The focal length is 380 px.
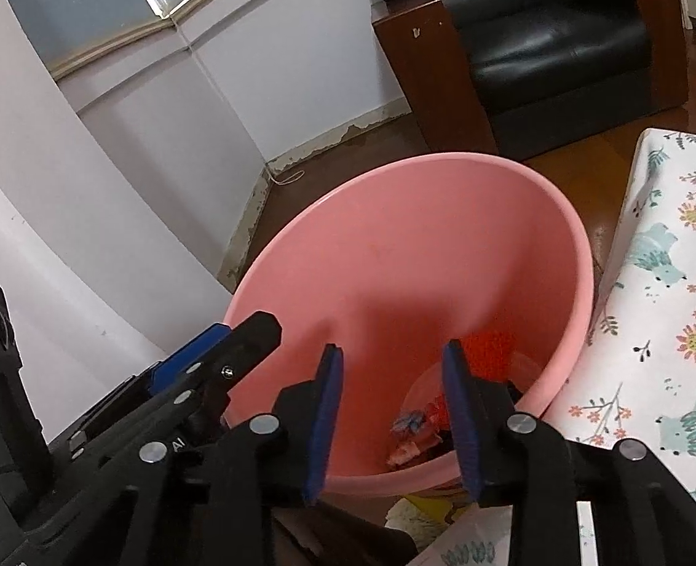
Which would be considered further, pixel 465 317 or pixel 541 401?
pixel 465 317

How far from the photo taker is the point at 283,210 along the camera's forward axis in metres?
1.56

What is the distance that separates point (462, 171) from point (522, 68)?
772 millimetres

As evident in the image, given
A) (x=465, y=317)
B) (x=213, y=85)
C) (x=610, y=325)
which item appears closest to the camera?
(x=610, y=325)

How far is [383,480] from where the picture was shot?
13.0cm

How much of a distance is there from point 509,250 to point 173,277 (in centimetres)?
77.5

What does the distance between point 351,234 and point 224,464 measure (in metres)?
0.25

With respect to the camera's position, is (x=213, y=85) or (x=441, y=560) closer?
(x=441, y=560)

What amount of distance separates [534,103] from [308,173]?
107.9 centimetres

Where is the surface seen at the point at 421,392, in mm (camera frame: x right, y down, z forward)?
(71, 111, 364)

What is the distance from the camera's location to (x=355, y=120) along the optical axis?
1.68 metres

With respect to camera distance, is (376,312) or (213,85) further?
(213,85)

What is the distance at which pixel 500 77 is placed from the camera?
78.1 cm

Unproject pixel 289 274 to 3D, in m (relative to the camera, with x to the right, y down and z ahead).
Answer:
(-0.045, -0.006, 0.290)

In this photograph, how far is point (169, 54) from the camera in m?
1.24

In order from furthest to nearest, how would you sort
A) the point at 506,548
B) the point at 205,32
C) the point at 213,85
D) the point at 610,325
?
the point at 213,85, the point at 205,32, the point at 610,325, the point at 506,548

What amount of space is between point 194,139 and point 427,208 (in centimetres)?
135.9

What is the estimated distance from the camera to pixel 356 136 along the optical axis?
1702 mm

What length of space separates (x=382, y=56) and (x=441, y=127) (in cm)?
77.7

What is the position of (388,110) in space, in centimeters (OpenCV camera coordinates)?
(17.4, -79.7, 162.1)

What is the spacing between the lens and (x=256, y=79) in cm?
151.8

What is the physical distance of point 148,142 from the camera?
111.0 centimetres

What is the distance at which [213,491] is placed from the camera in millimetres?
61
